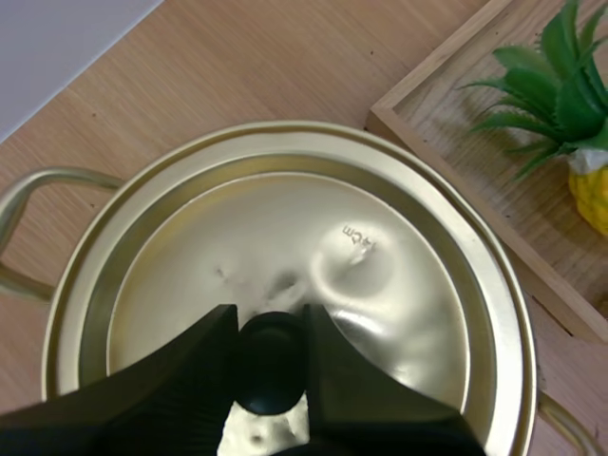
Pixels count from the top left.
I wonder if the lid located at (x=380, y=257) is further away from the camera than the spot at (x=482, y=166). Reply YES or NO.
NO

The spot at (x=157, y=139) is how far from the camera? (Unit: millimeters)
219 mm

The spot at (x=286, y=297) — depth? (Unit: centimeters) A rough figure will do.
14 cm

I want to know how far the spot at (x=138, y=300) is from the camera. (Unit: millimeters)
141 mm

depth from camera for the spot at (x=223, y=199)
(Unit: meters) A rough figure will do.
0.14 m

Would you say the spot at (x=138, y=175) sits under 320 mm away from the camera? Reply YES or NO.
YES

